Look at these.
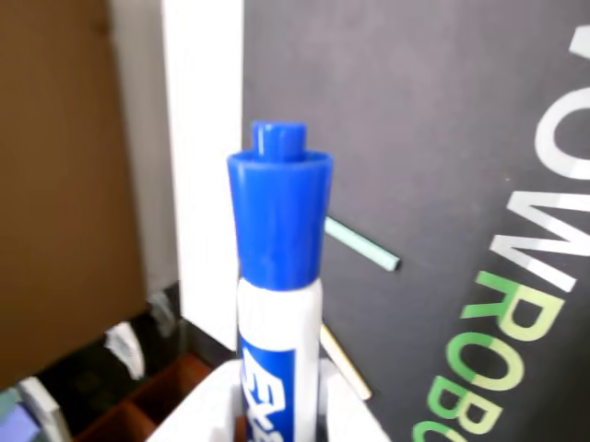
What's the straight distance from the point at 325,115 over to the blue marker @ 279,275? 15.2 cm.
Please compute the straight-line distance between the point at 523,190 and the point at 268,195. 14.9 cm.
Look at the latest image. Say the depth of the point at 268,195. 6.4 cm.
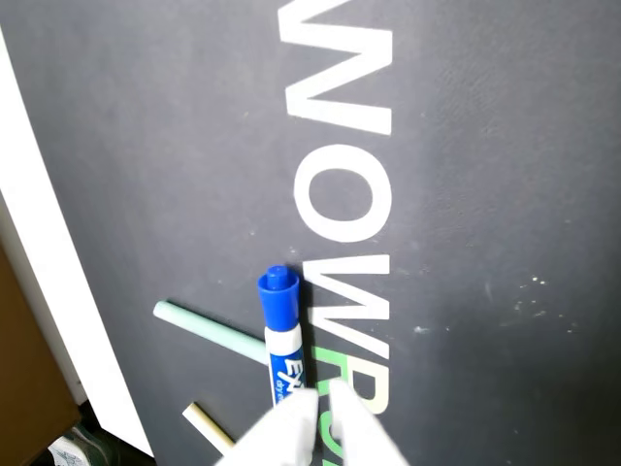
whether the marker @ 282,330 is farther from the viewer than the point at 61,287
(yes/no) No.
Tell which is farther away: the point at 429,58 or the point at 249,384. The point at 249,384.
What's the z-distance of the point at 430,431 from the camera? 15.4 cm.
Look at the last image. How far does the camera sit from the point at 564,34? 8.5 cm.
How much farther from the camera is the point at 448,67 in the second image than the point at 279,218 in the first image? 3.4 cm.
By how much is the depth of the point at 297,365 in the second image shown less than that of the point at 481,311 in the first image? 2.5 cm.
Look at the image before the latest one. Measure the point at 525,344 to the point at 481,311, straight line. 2.7 cm.
